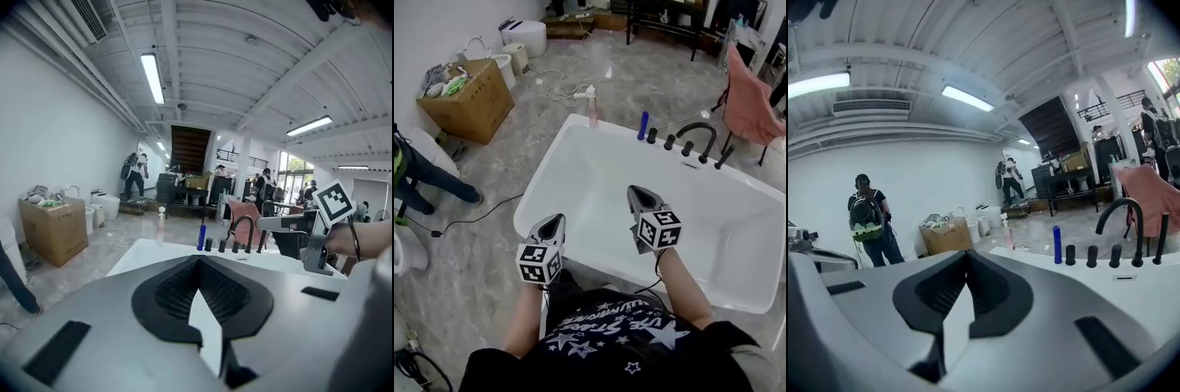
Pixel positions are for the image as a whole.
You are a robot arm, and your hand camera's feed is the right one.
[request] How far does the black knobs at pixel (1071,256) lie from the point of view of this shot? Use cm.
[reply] 42.8 cm
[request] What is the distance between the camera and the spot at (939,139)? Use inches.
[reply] 105.4 in
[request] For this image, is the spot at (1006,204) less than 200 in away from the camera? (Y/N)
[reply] Y
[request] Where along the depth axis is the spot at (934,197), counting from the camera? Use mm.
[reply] 2362 mm
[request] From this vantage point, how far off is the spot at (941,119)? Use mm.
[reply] 2417 mm
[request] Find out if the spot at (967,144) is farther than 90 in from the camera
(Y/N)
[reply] Y
